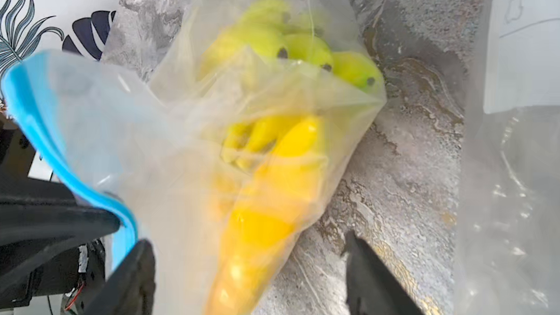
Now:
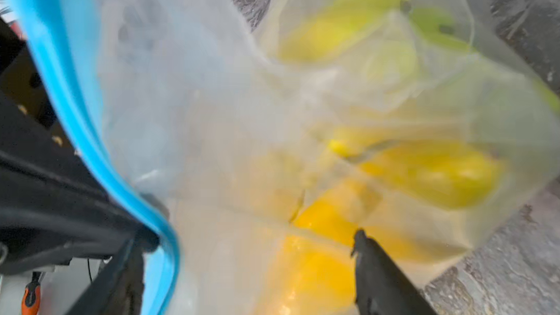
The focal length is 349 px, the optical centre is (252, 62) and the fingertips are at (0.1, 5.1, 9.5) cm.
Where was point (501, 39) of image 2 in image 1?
[364, 30]
